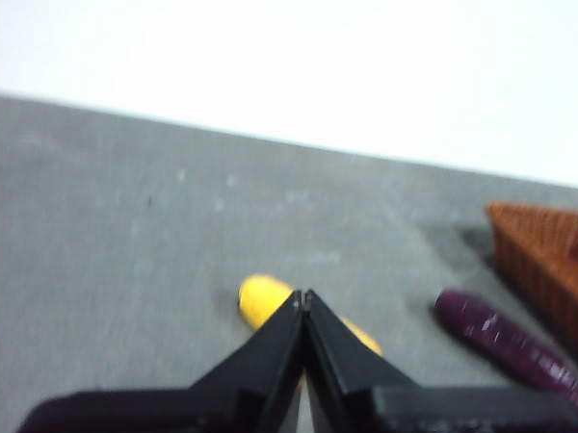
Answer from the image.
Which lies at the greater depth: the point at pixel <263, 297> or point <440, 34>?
point <440, 34>
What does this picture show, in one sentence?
It shows a robot gripper above a grey surface holding a yellow object, a purple object and part of an orange-brown container.
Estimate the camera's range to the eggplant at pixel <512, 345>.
14.2 inches
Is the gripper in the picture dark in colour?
Yes, it is.
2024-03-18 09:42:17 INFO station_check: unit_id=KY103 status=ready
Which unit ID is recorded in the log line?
KY103
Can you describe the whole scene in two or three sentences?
A dark gripper reaches in from the bottom of the frame over a grey, speckled surface. A long yellow object lies partly behind its fingers, with a dark purple, eggplant-like object to the right and part of an orange-brown container at the right edge. The background above the surface is plain and bright white.
